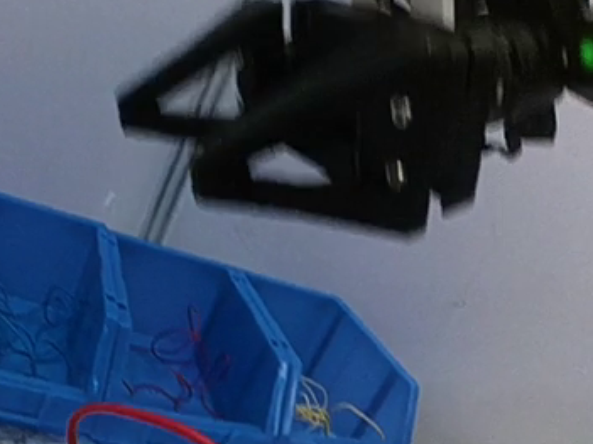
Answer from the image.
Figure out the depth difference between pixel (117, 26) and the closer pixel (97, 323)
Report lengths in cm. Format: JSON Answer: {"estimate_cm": 20.2}
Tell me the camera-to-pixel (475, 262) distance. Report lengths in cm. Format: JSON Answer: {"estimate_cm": 68.0}
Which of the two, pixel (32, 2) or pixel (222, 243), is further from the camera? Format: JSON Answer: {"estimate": "pixel (222, 243)"}
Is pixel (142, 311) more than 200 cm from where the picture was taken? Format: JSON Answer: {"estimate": false}
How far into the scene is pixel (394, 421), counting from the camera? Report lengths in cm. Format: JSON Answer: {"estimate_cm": 54.6}
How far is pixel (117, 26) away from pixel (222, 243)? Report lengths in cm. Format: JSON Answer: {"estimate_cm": 35.0}
